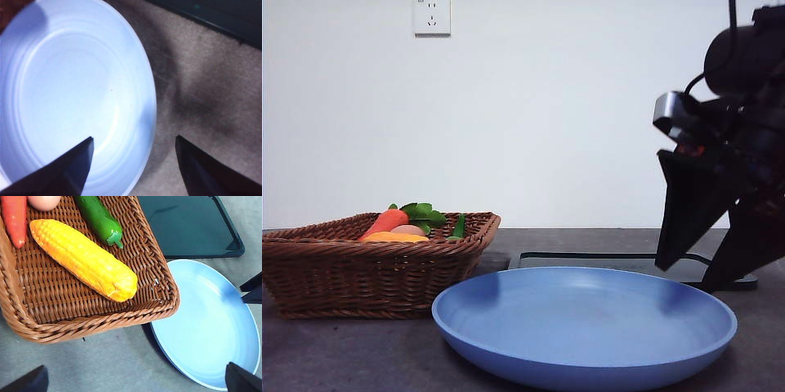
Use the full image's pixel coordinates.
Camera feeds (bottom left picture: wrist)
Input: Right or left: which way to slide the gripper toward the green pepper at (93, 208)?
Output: Left
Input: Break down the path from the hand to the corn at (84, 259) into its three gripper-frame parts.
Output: 0.059 meters to the left, 0.009 meters up and 0.199 meters forward
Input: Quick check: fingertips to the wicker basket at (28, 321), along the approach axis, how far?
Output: 0.110 meters
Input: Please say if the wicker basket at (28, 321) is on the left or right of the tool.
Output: Left
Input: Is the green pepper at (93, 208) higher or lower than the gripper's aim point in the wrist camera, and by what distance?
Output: 0.060 meters up
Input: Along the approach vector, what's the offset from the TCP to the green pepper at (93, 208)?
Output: 0.291 meters
